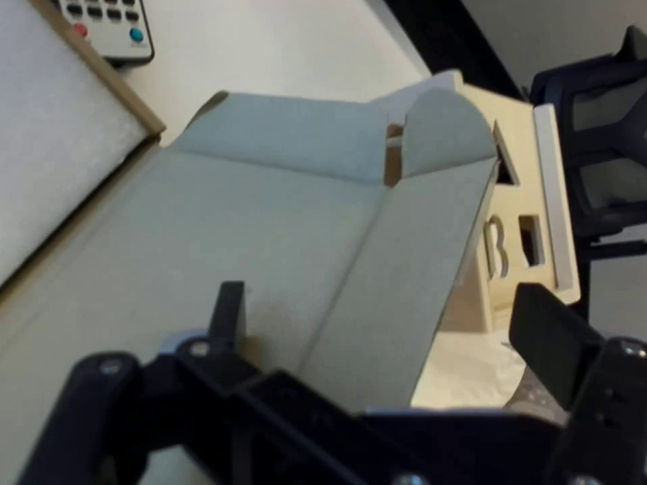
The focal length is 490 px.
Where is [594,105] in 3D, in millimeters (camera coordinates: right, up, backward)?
(662, 338, -1277)

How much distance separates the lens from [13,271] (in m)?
0.195

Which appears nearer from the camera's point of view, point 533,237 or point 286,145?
point 286,145

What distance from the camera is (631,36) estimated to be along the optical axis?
128.1 cm

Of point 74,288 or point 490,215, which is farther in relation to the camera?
point 490,215

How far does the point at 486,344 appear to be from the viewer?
420mm

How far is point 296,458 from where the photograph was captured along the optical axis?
0.080m

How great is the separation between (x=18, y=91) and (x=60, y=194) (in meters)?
0.044

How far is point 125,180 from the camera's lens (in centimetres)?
22.9

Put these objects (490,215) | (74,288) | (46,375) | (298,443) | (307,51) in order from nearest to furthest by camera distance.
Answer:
(298,443) < (46,375) < (74,288) < (490,215) < (307,51)

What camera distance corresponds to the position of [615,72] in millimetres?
1259

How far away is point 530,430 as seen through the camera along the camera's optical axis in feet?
0.315

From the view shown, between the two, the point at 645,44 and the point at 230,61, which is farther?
the point at 645,44

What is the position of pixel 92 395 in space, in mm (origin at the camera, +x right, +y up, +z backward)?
(-46, -30, -94)

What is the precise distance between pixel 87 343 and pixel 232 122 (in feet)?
0.394

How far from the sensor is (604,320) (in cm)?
217.9

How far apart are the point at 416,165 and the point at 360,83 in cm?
28.3

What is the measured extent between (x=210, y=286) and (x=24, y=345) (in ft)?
0.253

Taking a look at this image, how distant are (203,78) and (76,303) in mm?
192

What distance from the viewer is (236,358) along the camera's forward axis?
11.1 cm

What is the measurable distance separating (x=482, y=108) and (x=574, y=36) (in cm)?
175.1

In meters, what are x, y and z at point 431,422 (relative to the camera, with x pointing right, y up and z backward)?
(0.021, -0.035, -0.096)

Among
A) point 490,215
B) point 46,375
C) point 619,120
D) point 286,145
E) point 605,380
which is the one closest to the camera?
point 605,380
